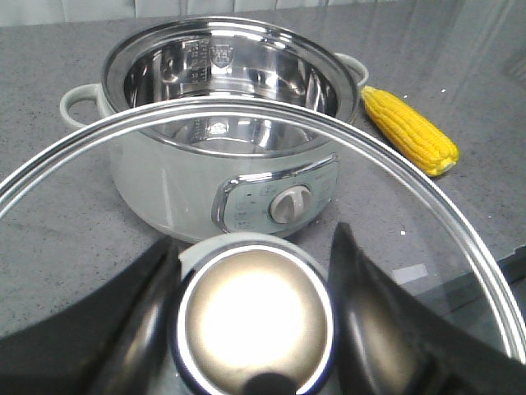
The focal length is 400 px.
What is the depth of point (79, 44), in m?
0.65
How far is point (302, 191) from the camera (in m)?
0.34
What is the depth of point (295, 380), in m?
0.09
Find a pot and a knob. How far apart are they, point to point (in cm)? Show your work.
Pot: at (186, 176), depth ≈ 31.9 cm
Knob: at (289, 206), depth ≈ 33.5 cm
Difference across the image ≈ 8.6 cm
Depth difference = 33.5 - 31.9 = 1.6 cm
Straight-line distance = √(difference across the image² + depth difference²) = √(8.6² + 1.6²) = 8.7 cm
